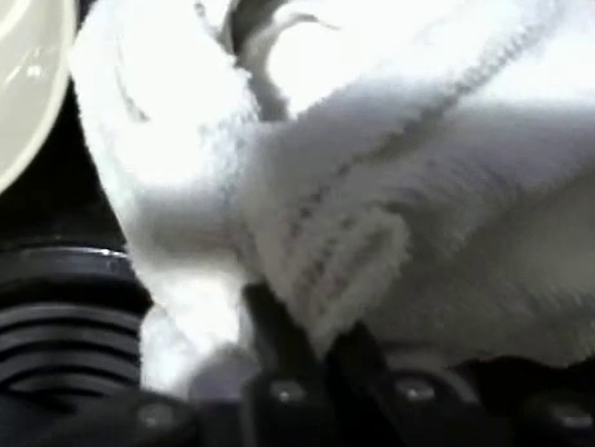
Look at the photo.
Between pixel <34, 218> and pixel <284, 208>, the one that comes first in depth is pixel <284, 208>.
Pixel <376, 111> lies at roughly 15.7 cm from the camera.
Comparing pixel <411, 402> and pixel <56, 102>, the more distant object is pixel <56, 102>.
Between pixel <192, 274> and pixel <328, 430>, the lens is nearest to pixel <328, 430>.
